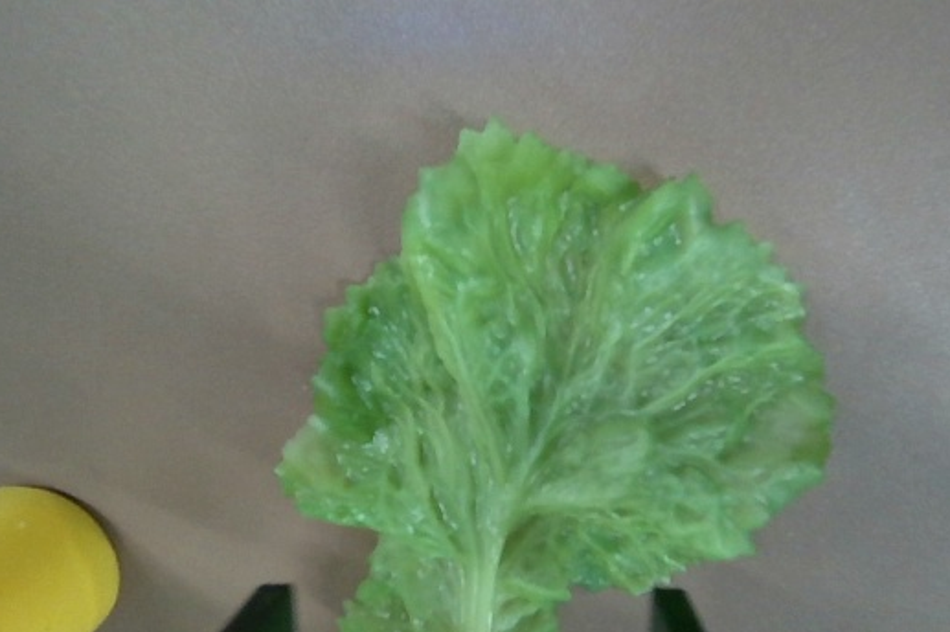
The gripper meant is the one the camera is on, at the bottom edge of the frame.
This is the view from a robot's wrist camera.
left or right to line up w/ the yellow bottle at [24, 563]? Left
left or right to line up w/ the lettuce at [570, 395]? Right
